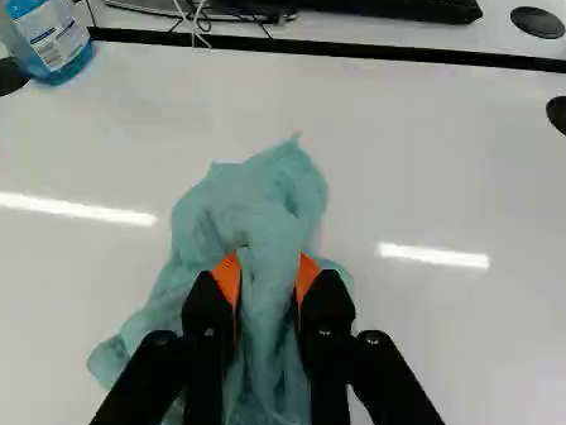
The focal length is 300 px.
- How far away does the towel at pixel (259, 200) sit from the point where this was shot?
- 6.1 in
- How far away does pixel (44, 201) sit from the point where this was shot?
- 12.9 in
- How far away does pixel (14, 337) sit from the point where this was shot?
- 10.2 in
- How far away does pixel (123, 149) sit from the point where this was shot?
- 14.4 in
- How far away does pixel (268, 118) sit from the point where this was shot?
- 15.7 in
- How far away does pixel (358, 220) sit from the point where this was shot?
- 13.2 in
